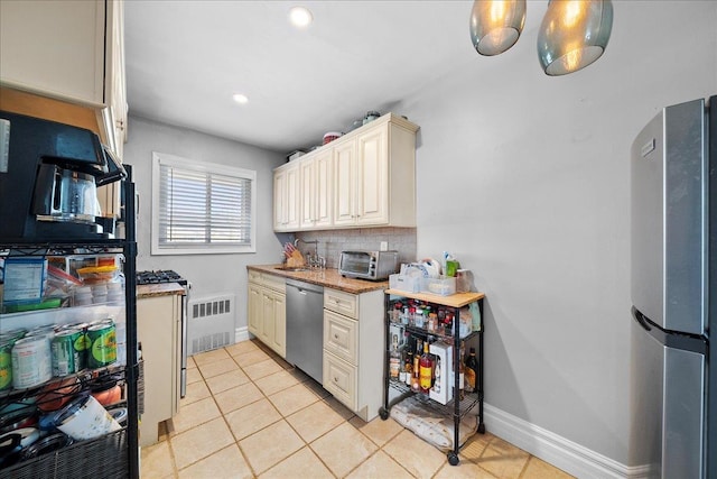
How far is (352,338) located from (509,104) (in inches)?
75.8

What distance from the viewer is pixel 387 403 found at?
1951 millimetres

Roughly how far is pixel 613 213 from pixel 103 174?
222cm

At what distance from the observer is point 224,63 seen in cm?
190

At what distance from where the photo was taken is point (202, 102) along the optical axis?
96.2 inches

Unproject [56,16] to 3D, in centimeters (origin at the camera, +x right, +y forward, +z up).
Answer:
(-90, 78, 66)

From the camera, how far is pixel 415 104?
7.55 feet

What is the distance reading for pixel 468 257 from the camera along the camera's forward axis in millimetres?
1928

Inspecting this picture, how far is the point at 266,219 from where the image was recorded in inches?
143

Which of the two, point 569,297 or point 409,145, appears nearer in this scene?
point 569,297

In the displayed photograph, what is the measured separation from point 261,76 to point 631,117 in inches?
92.7

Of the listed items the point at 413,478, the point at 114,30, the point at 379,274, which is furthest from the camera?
the point at 379,274

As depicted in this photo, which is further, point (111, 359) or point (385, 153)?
point (385, 153)

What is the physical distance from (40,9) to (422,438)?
8.47ft

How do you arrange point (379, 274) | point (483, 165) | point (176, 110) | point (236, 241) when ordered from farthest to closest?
point (236, 241)
point (176, 110)
point (379, 274)
point (483, 165)

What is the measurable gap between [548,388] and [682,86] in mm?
1667

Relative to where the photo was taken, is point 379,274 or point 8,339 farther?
point 379,274

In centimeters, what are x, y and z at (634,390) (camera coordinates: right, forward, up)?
(109, 103, -60)

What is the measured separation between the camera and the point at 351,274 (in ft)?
7.88

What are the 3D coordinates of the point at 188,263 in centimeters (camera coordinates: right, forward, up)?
(-196, 302, -27)

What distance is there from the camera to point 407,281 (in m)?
1.90

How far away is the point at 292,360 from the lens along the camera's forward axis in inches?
99.0

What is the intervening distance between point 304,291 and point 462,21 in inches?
87.8
